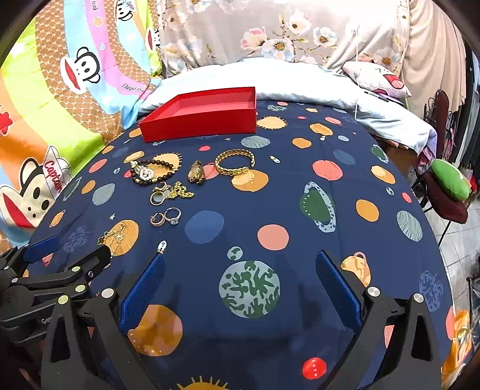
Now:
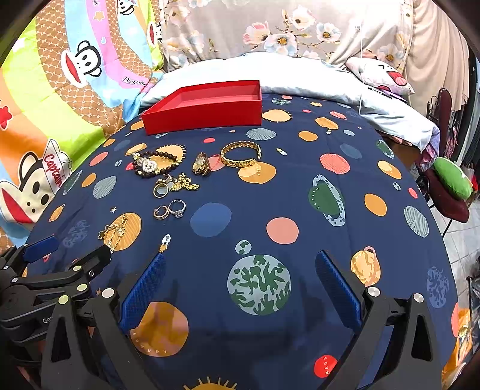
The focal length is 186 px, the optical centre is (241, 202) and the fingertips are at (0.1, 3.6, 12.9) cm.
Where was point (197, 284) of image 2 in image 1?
[191, 288]
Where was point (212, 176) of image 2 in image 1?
[207, 184]
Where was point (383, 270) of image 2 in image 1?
[373, 275]
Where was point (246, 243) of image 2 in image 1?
[238, 249]
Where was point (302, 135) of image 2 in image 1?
[296, 142]
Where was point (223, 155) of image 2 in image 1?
[217, 164]
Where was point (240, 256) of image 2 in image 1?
[232, 262]
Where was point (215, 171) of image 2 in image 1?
[209, 179]
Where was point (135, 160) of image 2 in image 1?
[133, 168]
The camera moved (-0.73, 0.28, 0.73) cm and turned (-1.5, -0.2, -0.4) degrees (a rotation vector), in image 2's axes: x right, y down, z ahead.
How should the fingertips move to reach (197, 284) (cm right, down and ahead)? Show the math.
Same point in image 1: (191, 288)
Lens distortion: too large to triangulate
Depth ≈ 13.9 cm
Right of the camera ≈ -3.5 cm
Down from the camera ≈ 6.8 cm
Offset = (right, down, depth) − fingertips = (-3.5, 6.8, 13.9) − (0.1, 3.6, 12.9) = (-3.6, 3.2, 1.0) cm
Would closing now pinch that exact spot? no
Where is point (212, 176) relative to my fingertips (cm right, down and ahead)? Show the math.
Same point in image 1: (207, 184)
Lens distortion: small
With the camera's turn undone = (207, 184) rotated by (1.5, 0.2, 0.4) degrees = (208, 179)
Parallax in x = 208 − 212 = -4 px, too small to triangulate
Depth ≈ 23.2 cm
Right of the camera = (x − centre x) × depth ÷ focal length = (212 − 241) × 23.2 ÷ 186 = -3.6 cm
Down from the camera = (y − centre y) × depth ÷ focal length = (176 − 202) × 23.2 ÷ 186 = -3.2 cm
Offset = (right, down, depth) − fingertips = (-3.6, -3.2, 23.2) − (0.1, 3.6, 12.9) = (-3.7, -6.8, 10.3) cm
Would closing now pinch that exact spot? no
